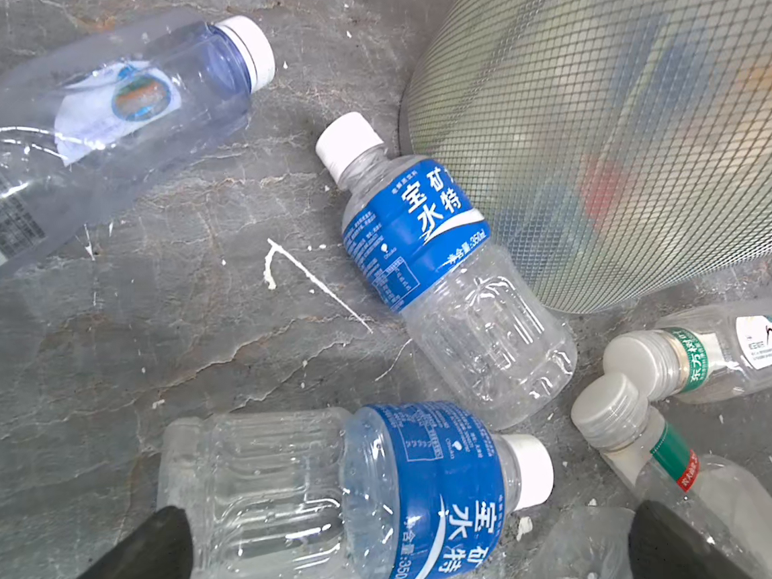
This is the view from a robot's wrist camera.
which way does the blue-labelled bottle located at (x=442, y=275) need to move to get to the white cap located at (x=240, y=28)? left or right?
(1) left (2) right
1

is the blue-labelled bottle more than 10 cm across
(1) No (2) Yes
1

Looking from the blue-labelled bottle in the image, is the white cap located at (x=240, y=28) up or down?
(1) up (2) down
1

